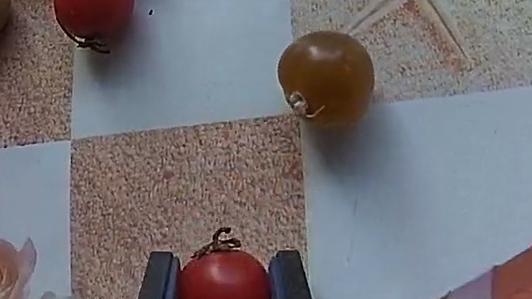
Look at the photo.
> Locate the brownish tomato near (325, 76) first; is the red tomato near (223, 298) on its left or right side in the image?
left
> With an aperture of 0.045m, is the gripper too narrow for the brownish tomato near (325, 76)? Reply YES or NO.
NO
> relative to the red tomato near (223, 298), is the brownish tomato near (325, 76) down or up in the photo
up
